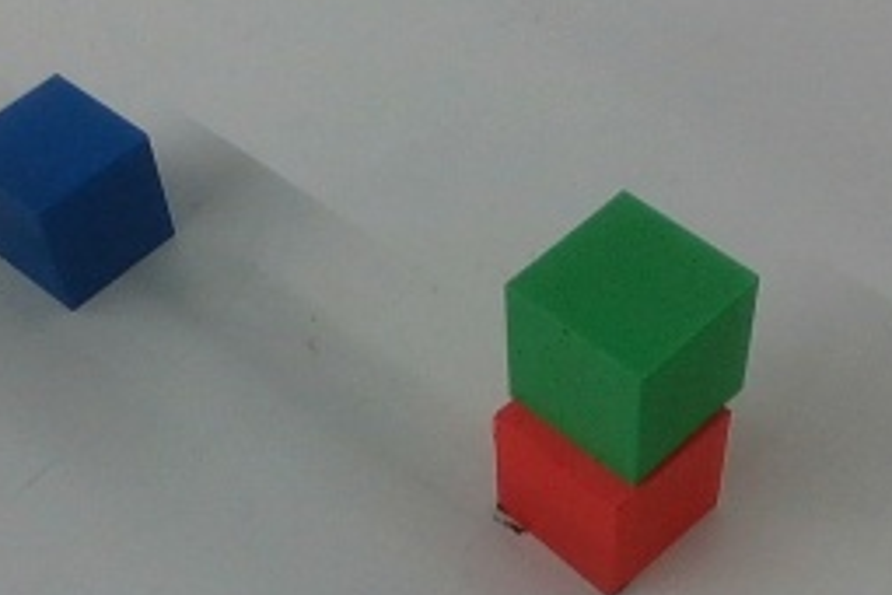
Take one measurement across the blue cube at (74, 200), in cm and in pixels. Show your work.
Real size ≈ 7.0 cm
Edge pixels: (7, 107), (125, 272)
Apparent size = √((125 − 7)² + (272 − 107)²) = 203 px
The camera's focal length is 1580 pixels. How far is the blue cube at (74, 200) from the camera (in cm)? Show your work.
Distance = focal length × real size / apparent size = 1580 × 7.0 / 203 = 54.5 cm
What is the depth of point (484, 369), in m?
0.540
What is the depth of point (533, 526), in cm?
49.5
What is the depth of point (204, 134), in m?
0.619
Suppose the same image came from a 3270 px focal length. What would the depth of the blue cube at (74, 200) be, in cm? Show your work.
Distance = focal length × real size / apparent size = 3270 × 7.0 / 203 = 112.8 cm
